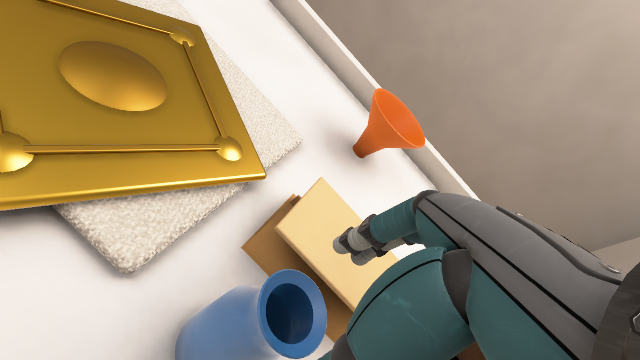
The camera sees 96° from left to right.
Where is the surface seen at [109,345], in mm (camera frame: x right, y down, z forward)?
(-126, 99, 174)

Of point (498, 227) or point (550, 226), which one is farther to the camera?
point (550, 226)

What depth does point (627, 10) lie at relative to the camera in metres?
1.372

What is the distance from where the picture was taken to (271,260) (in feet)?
0.877

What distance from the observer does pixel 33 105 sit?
19.5 cm

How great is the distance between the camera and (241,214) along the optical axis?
0.923 feet

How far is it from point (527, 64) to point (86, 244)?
2.051 meters

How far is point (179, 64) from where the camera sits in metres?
0.300

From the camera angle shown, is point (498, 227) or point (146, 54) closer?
point (498, 227)

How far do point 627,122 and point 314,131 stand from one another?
2.010 m

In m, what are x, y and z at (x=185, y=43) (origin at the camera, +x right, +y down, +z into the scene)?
(-0.147, -0.149, 0.317)

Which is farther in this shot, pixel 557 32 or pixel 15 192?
pixel 557 32

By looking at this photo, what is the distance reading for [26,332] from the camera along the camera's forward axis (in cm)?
15.7

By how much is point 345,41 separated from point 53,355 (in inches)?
82.28

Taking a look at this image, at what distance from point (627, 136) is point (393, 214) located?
2207mm

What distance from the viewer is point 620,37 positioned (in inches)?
55.98

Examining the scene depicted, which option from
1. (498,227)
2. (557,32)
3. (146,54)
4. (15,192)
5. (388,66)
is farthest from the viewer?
(388,66)

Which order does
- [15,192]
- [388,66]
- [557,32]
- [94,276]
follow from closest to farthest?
[15,192] < [94,276] < [557,32] < [388,66]

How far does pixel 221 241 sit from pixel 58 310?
0.361 feet

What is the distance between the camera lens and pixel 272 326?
19.8 cm

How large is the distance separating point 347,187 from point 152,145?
25.8cm

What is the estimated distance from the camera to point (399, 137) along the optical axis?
400 mm

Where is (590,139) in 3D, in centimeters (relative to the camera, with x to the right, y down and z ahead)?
(154.1, -23.1, 165.4)
